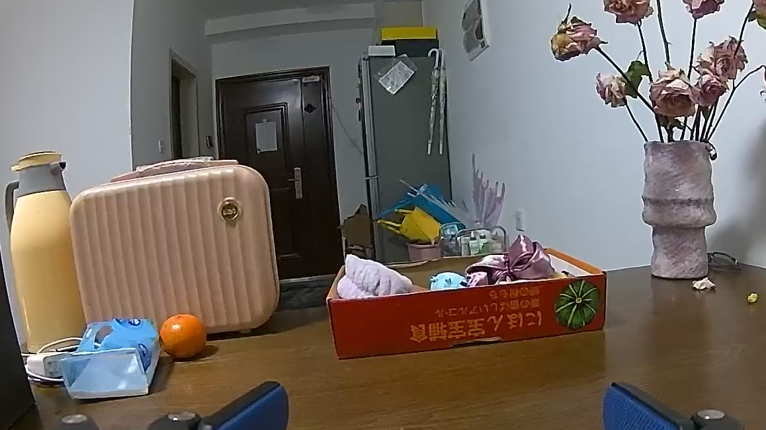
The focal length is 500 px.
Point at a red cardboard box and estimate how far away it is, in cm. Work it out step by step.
Location: (422, 320)
Opposite edges: (329, 315), (605, 287)
Span in pixels = √((605 − 329)² + (315 − 287)²) = 277 px
Physical span ≈ 32.5 cm
Depth = focal length × physical span ÷ span in pixels = 500 × 32.5 ÷ 277 = 58.7 cm
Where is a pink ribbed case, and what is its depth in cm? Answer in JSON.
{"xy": [176, 236], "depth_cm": 60.4}
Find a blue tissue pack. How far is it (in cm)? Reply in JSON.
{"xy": [113, 361], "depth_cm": 43.5}
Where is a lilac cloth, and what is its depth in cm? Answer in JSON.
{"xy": [524, 260], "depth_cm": 62.9}
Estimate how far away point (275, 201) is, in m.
4.76
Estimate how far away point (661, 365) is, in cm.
46.4
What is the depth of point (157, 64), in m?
2.78
